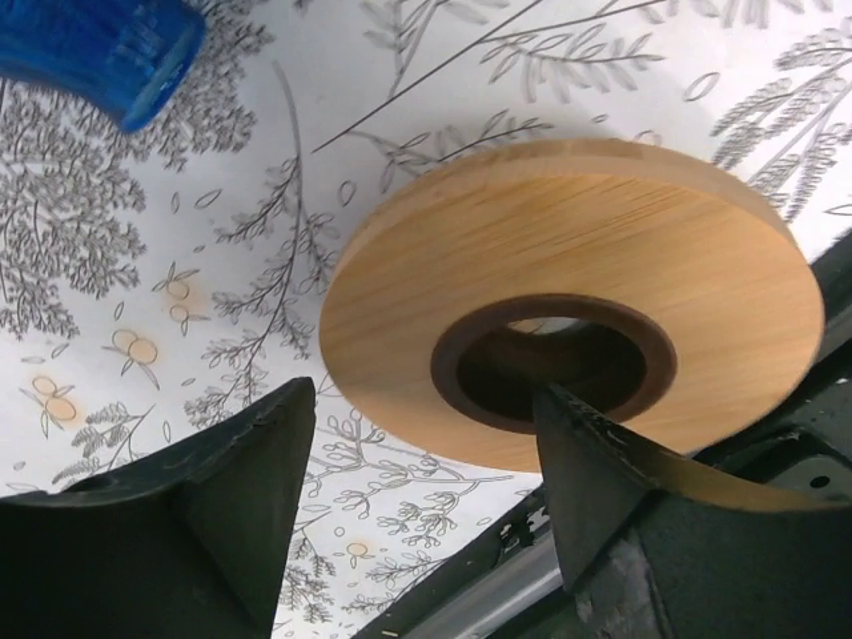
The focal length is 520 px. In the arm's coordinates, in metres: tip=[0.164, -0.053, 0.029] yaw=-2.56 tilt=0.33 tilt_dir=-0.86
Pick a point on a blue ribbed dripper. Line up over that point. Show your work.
Blue ribbed dripper: at (93, 48)
Spot straight below the gripper: (421, 391)
Offset right in the image ≈ -0.063 m
Offset up in the image ≈ 0.087 m
Image right, in the arm's axes = (cos(yaw), sin(yaw)) = (cos(-2.56), sin(-2.56)) = (-0.836, -0.549)
Image up, in the arm's axes = (-sin(yaw), cos(yaw)) = (0.549, -0.836)
Move = offset right × image right + offset up × image up = -0.063 × (-0.836, -0.549) + 0.087 × (0.549, -0.836) = (0.100, -0.038) m
New position = tip + move = (0.164, -0.053) + (0.100, -0.038) = (0.264, -0.091) m
Length of the move = √(0.100² + (-0.038)²) = 0.107 m
Lined up to begin with (within 0.02 m)? 0.107 ≥ 0.02, so no
